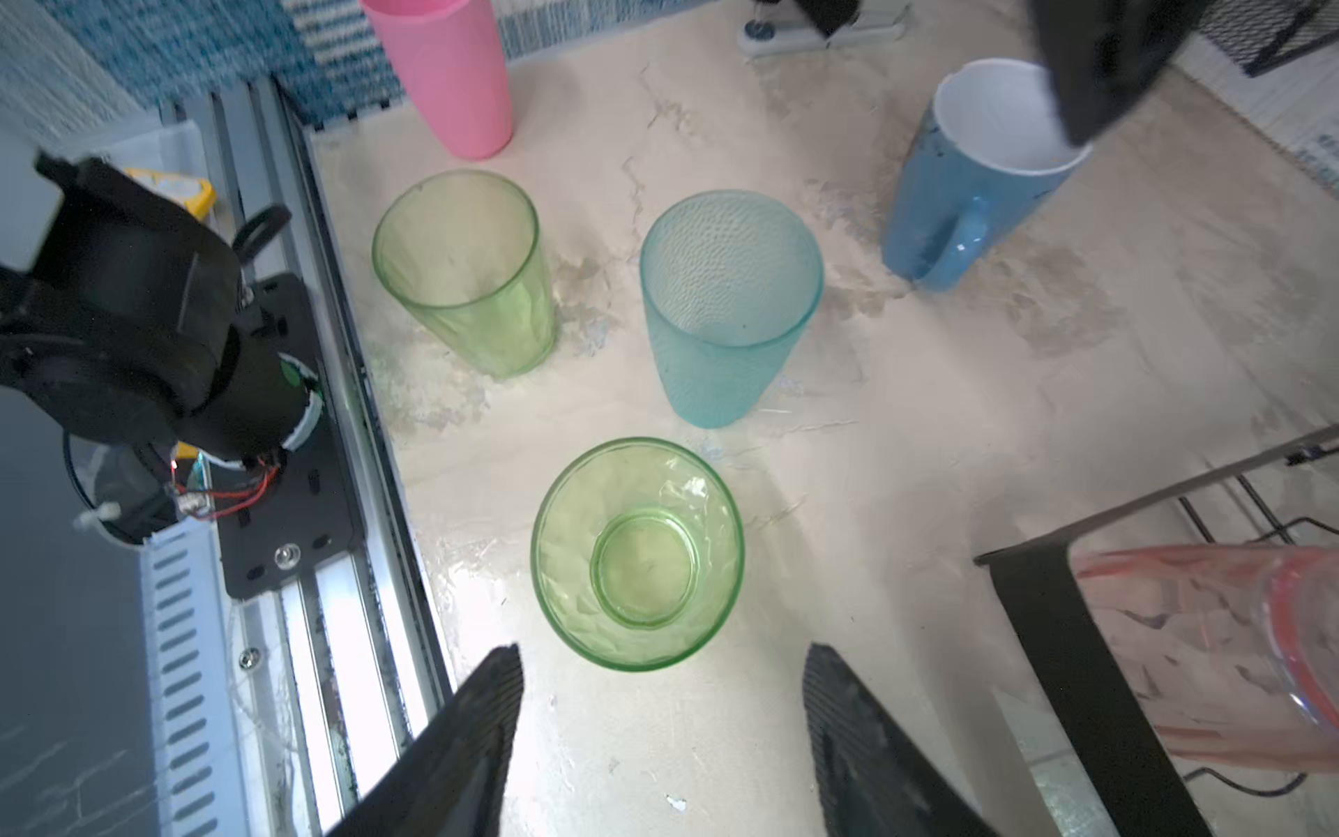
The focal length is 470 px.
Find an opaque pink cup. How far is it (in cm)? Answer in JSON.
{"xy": [439, 36], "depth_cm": 29.7}
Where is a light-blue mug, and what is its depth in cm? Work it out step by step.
Location: (969, 187)
Edge pixels: (922, 121), (1018, 223)
Size in the image = √((1018 − 922)² + (223 − 121)²) = 140 px
True size ≈ 7.7 cm
Distance from the camera = focal length × true size ÷ size in the image = 470 × 7.7 ÷ 140 = 25.9 cm
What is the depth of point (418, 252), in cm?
26.2
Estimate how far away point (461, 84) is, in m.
0.328
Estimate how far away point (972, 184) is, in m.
0.252
